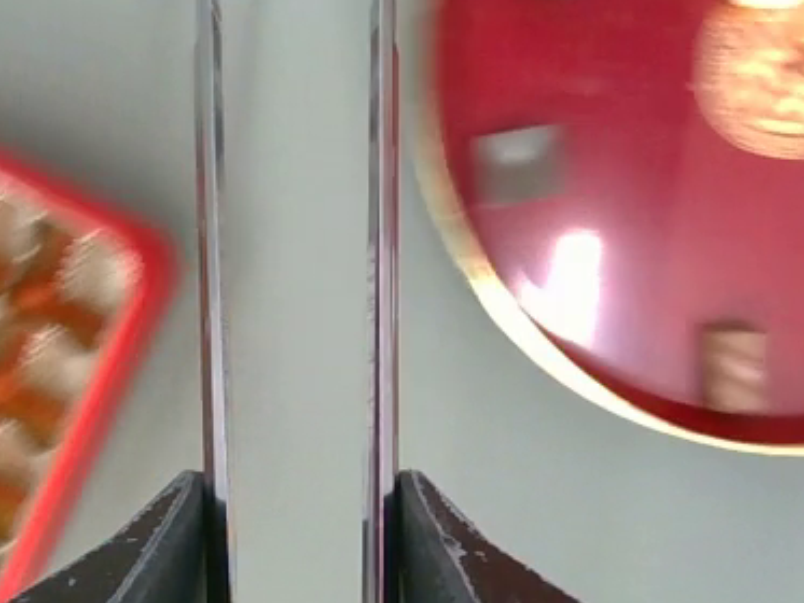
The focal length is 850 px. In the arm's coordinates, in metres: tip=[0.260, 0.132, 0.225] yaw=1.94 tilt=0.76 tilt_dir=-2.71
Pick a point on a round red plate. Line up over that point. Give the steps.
Round red plate: pixel (671, 231)
Spot straight below the gripper: (335, 362)
Error right in the picture: about 0.136 m
Error up in the picture: about 0.057 m
Picture right, in the arm's axes = (cos(yaw), sin(yaw)) = (cos(1.94), sin(1.94)) = (-0.361, 0.933)
Picture up, in the arm's axes = (-sin(yaw), cos(yaw)) = (-0.933, -0.361)
Move = error right * picture right + error up * picture up = 0.136 * (-0.361, 0.933) + 0.057 * (-0.933, -0.361) = (-0.102, 0.106) m
New position = tip + move = (0.260, 0.132) + (-0.102, 0.106) = (0.158, 0.238) m
Length of the move = sqrt((-0.102)^2 + 0.106^2) = 0.147 m
Lined up to begin with (within 0.02 m)? 0.147 >= 0.02, so no
